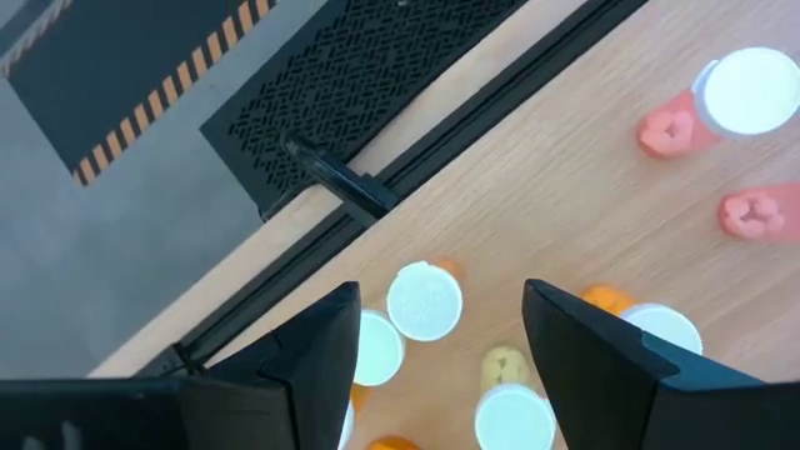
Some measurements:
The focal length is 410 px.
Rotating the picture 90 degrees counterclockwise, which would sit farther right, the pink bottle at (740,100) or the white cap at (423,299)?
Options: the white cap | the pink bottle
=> the white cap
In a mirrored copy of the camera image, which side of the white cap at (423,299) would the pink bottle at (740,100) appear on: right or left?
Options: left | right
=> left
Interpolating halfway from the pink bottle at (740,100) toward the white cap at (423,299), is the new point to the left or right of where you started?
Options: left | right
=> left
